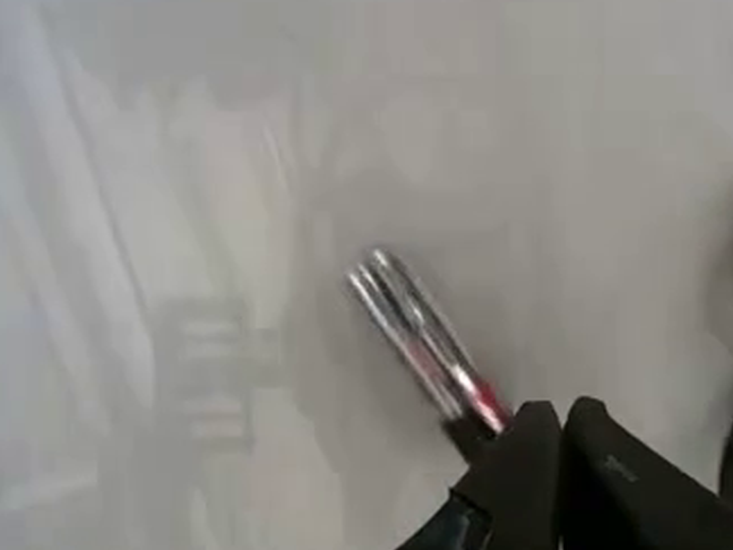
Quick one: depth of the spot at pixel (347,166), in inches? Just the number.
5.9
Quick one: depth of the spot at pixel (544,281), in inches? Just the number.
6.0
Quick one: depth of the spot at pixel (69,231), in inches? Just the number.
5.9
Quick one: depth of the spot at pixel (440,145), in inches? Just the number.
5.9
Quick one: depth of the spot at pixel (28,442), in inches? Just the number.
6.0
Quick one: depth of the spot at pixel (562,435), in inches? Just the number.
3.5
